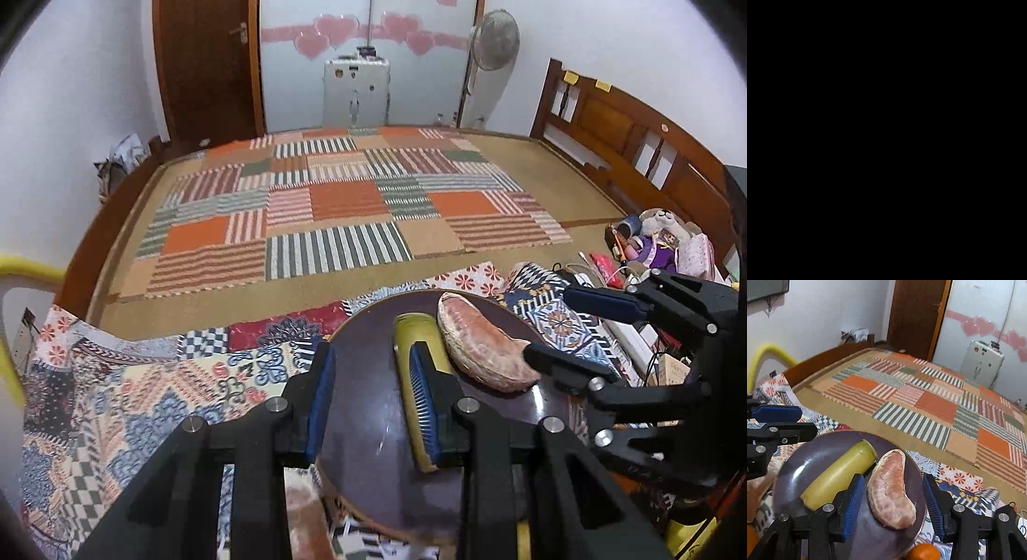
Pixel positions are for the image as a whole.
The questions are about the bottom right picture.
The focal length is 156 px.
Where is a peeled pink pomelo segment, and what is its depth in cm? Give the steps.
Location: (892, 493)
Opposite edges: (867, 495), (905, 488)
Size in the image = √((905 − 867)² + (495 − 488)²) = 39 px
Real size ≈ 4.4 cm
Depth = focal length × real size / size in the image = 156 × 4.4 / 39 = 17.6 cm
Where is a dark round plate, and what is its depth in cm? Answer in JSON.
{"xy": [796, 472], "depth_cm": 18.0}
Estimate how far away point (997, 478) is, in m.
0.456
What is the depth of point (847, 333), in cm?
142.8
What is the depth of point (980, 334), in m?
1.244
